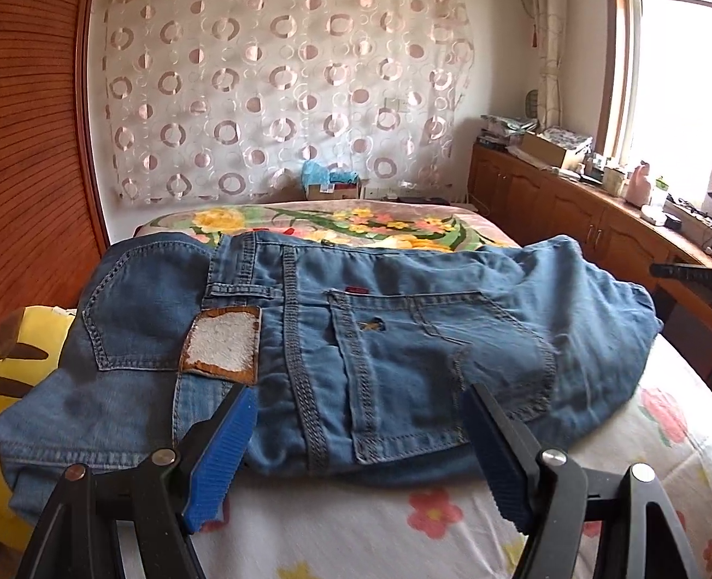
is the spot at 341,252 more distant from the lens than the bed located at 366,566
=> Yep
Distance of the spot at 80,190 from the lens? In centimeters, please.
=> Looks like 77.4 cm.
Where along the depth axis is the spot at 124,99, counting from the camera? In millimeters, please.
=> About 1370 mm.
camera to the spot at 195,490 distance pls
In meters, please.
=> The depth is 0.062 m.
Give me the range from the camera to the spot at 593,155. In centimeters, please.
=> It's about 148.5 cm away.
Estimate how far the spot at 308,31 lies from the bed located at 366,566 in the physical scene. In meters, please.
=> Around 2.104 m, point to point.
